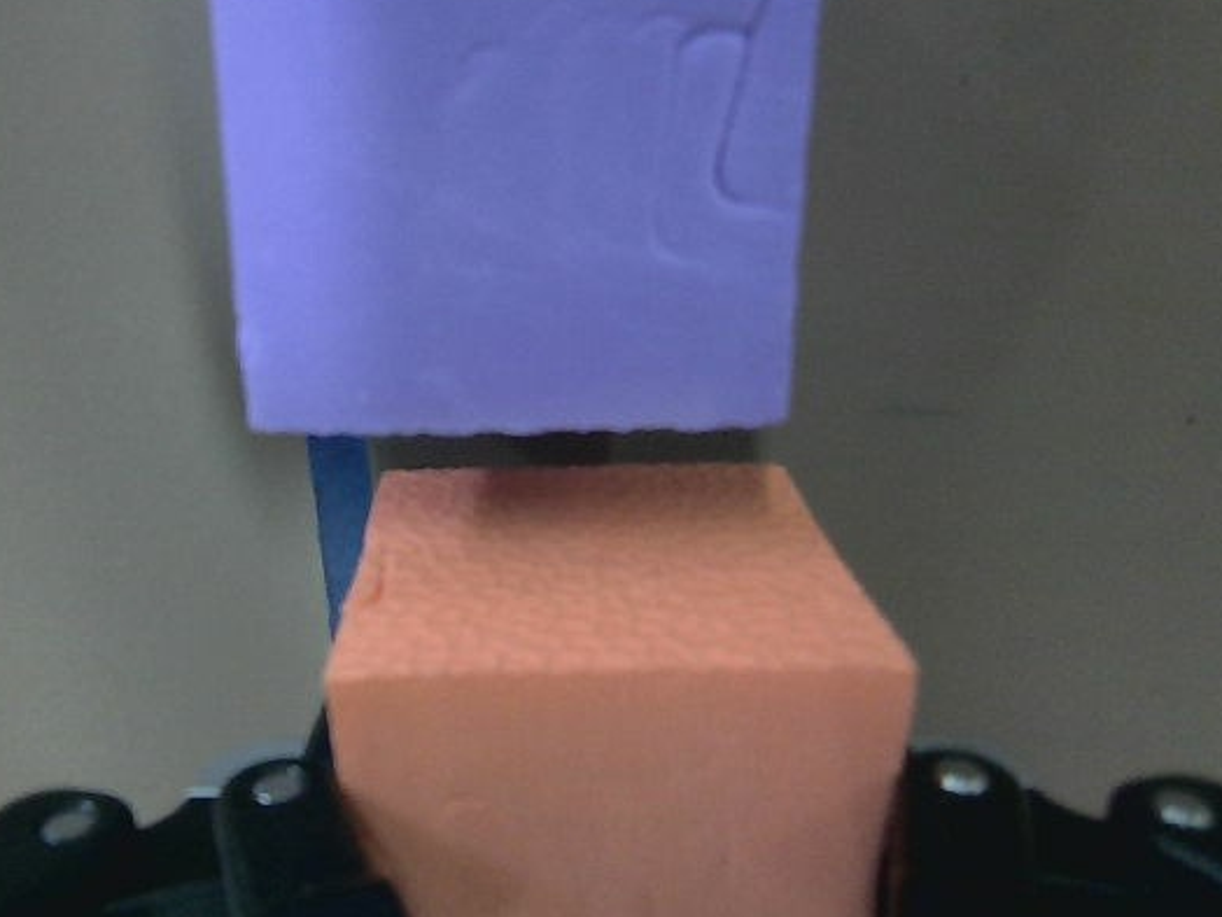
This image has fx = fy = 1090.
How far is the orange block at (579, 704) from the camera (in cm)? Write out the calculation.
Actual size ≈ 5.7 cm
Opposite edges: (327, 704), (913, 704)
Size in pixels = 913 - 327 = 586 px
Distance from the camera = focal length · actual size / size in pixels = 1090 · 5.7 / 586 = 10.6 cm
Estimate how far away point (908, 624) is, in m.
0.186
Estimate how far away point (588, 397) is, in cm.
11.3
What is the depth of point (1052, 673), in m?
0.188
